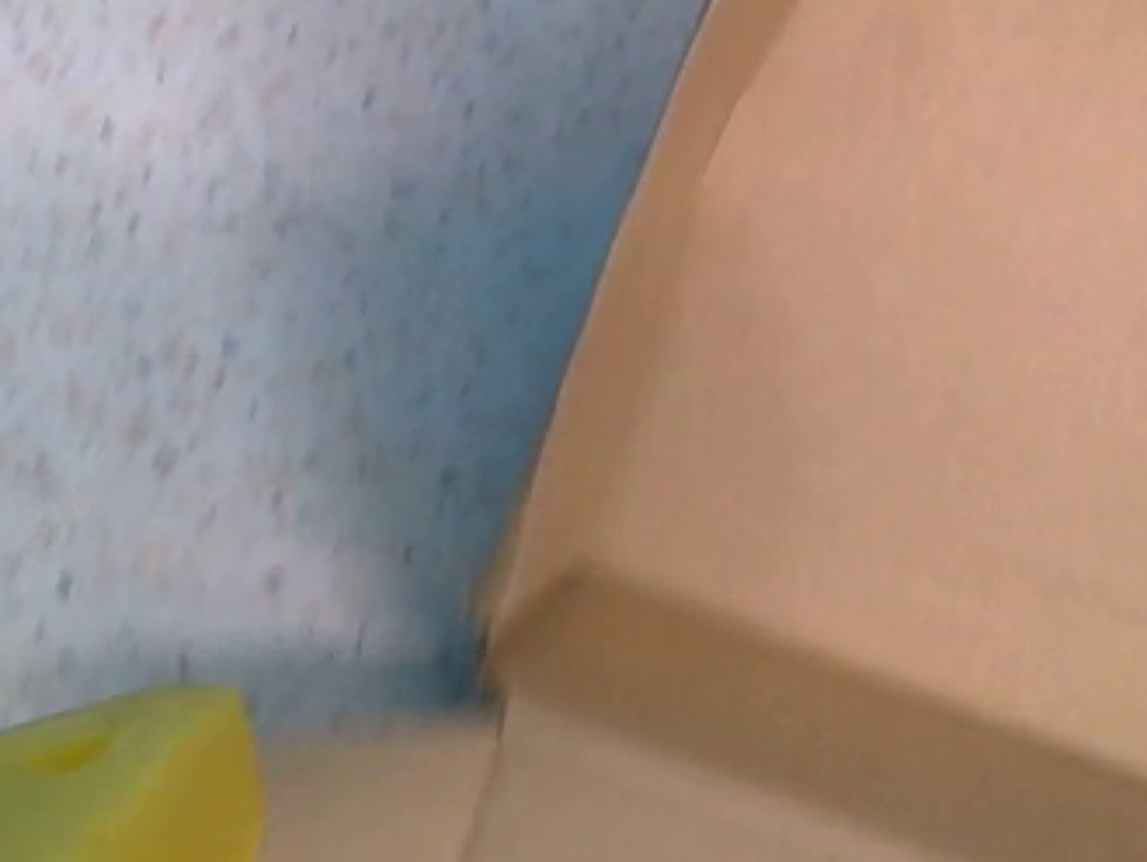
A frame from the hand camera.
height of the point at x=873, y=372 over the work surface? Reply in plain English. Relative to the work surface, the height of the point at x=873, y=372 is 1.9 inches.
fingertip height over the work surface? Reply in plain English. The tool tip's height over the work surface is 6.5 inches.
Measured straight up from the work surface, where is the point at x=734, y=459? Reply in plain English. Relative to the work surface, the height of the point at x=734, y=459 is 1.2 inches.
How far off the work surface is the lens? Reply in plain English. The camera is 10.1 inches above the work surface.
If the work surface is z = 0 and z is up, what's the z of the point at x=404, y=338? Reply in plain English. Measured up from the work surface, the point at x=404, y=338 is at 0.0 inches.
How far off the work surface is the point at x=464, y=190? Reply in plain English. The point at x=464, y=190 is 0.0 inches above the work surface.
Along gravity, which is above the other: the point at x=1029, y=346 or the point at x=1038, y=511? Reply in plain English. The one that's higher is the point at x=1029, y=346.
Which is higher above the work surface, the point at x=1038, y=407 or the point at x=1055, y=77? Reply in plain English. Of the point at x=1038, y=407 and the point at x=1055, y=77, the point at x=1055, y=77 is higher.
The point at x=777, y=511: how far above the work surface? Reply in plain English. The point at x=777, y=511 is 1.0 inches above the work surface.
